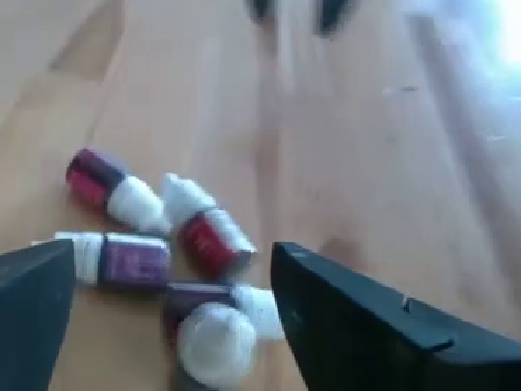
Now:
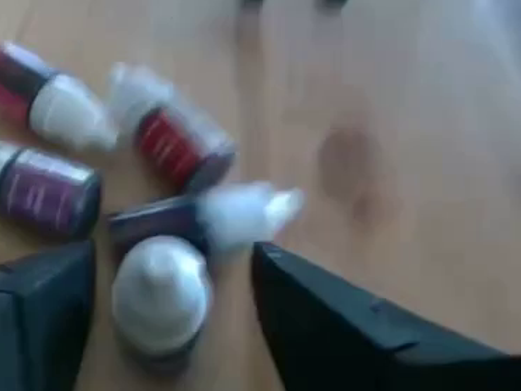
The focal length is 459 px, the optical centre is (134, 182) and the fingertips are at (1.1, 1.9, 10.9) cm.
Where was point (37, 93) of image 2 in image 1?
[115, 187]
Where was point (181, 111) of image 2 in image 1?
[218, 215]
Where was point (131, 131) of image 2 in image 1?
[179, 226]
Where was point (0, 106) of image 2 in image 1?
[83, 192]
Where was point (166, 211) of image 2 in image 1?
[208, 290]
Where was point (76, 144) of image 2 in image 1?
[141, 229]
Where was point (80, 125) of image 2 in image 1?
[145, 215]
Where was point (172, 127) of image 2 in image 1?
[210, 226]
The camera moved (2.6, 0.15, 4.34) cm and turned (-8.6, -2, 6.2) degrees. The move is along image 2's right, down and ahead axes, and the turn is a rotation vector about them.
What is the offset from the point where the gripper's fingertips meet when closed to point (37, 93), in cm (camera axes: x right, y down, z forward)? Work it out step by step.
Match in image 1: (115, 187)
Lens distortion: small
Corrected for the turn = (115, 187) rotated by (8.6, 2, -6.2) degrees = (128, 119)
Shift in x = 128 − 37 = 91 px
Pixels from centre = 128 − 134 = -6 px
Depth = (focal length × move right − pixels from centre × move ahead) / shift = (459 × 2.6 − (-6) × 4.34) / 91 = (1193.4 − (-26.04)) / 91 = 1219.44 / 91 = 13.4 cm
Right of the camera = (x − centre x) × depth / focal length = (37 − 134) × 13.4 / 459 = -2.8 cm
Down from the camera = (y − centre y) × depth / focal length = (93 − 182) × 13.4 / 459 = -2.6 cm
From the fingertips = (right, down, depth) − fingertips = (-2.8, -2.6, 13.4) − (1.1, 1.9, 10.9) = (-3.9, -4.5, 2.5) cm
Between the fingers? no
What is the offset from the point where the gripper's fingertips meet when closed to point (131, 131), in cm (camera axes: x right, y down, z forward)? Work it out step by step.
Match in image 1: (179, 226)
Lens distortion: small
Corrected for the turn = (179, 226) rotated by (8.6, 2, -6.2) degrees = (196, 151)
Shift in x = 196 − 131 = 65 px
Pixels from centre = 196 − 134 = 62 px
Depth = (focal length × move right − pixels from centre × move ahead) / shift = (459 × 2.6 − 62 × 4.34) / 65 = (1193.4 − 269.08) / 65 = 924.32 / 65 = 14.2 cm
Right of the camera = (x − centre x) × depth / focal length = (131 − 134) × 14.2 / 459 = -0.1 cm
Down from the camera = (y − centre y) × depth / focal length = (131 − 182) × 14.2 / 459 = -1.6 cm
From the fingertips = (right, down, depth) − fingertips = (-0.1, -1.6, 14.2) − (1.1, 1.9, 10.9) = (-1.2, -3.5, 3.3) cm
Between the fingers? no
